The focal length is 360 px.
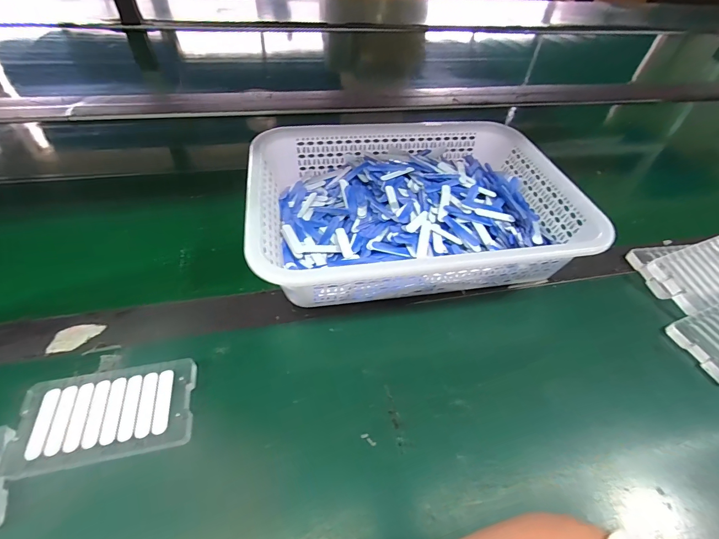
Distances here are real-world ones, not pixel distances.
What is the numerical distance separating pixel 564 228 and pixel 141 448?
44.9 cm

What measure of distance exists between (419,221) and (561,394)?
8.74 inches

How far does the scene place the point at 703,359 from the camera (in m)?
0.34

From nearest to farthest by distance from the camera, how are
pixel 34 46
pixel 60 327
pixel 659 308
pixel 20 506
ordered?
pixel 20 506 < pixel 60 327 < pixel 659 308 < pixel 34 46

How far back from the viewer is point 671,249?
418 millimetres

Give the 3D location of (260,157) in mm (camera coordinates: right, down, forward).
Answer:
(-115, -130, 415)

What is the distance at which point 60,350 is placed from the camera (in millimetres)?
326

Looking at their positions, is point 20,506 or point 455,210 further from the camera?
point 455,210

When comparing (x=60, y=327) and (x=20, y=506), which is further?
(x=60, y=327)

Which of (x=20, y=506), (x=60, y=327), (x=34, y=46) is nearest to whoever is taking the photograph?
(x=20, y=506)

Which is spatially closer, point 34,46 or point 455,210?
point 455,210

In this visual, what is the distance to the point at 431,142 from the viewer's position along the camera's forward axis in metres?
0.50

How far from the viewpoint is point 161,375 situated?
30.5 centimetres

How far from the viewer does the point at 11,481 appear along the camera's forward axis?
0.26 metres

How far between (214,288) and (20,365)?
0.546ft

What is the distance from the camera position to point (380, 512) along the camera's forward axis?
261mm

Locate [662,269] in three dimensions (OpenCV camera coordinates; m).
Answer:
(0.334, -0.001, 0.386)

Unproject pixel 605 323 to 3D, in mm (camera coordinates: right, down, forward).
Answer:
(269, 59, 385)

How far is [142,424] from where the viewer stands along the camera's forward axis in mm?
281

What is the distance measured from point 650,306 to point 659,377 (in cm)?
8.7

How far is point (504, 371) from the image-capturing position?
1.151 ft

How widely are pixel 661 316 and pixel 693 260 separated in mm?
76

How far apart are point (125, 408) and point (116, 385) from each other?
2.3 centimetres
